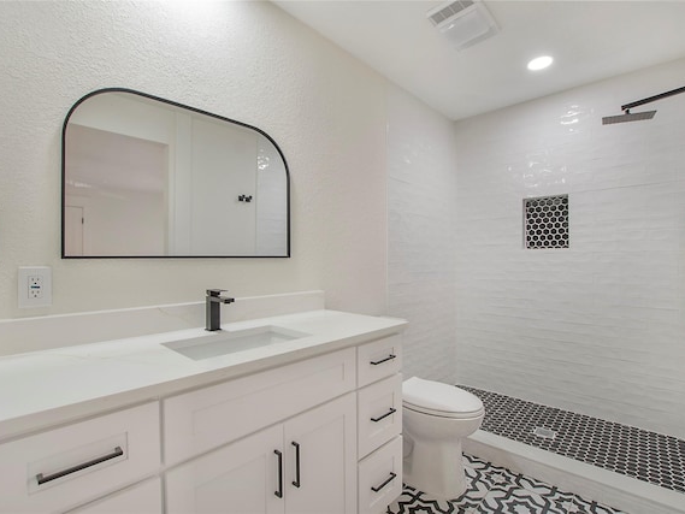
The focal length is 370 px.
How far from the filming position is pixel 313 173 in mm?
2028

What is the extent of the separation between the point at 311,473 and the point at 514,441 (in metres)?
1.53

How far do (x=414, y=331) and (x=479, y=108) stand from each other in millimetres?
1889

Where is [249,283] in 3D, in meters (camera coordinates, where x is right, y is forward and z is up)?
(-0.43, 1.74, -0.12)

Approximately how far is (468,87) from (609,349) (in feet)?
6.86

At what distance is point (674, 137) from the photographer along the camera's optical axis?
226 cm

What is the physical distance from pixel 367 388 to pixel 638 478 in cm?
157

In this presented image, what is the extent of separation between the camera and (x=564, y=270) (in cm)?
271

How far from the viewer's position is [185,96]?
1.54 metres

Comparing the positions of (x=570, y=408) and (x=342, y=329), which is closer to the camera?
(x=342, y=329)

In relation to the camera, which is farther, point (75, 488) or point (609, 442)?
point (609, 442)

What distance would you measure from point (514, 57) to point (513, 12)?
0.44m

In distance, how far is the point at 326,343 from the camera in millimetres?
1249

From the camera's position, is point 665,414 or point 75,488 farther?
point 665,414

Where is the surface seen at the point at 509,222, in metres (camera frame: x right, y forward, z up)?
(1.35, 2.97, 0.28)

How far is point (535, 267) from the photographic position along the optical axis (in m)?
2.85

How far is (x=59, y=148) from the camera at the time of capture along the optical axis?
125 centimetres

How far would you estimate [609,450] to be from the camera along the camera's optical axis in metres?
2.12

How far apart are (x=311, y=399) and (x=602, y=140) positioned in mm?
2636

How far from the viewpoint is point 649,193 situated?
2.36 m

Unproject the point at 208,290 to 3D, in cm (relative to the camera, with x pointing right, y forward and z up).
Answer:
(-54, 153, -14)

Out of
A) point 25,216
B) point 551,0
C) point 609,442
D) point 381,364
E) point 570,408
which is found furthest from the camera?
point 570,408

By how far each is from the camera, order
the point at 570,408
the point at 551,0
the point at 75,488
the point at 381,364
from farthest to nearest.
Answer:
the point at 570,408, the point at 551,0, the point at 381,364, the point at 75,488
